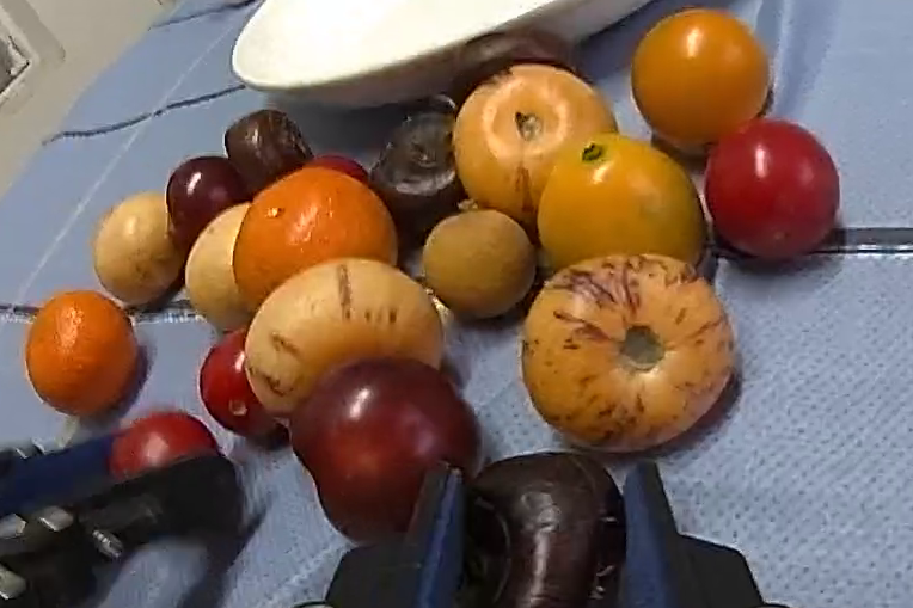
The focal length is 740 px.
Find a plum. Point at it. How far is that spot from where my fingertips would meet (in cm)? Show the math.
Where the fingertips would meet: at (545, 508), depth ≈ 12.9 cm
Plum: at (385, 447), depth ≈ 13.0 cm
Ahead = object depth - fingertip depth = 13.0 - 12.9 = 0.1 cm
Right of the fingertips ≈ -2.9 cm
Down from the fingertips ≈ -1.1 cm
Total distance = √(ahead² + right² + down²) = √(0.1² + (-2.9)² + (-1.1)²) = 3.1 cm
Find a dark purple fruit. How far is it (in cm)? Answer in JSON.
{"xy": [540, 572], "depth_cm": 11.0}
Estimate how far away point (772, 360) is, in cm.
15.0
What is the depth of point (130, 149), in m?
0.412
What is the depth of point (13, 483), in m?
0.155
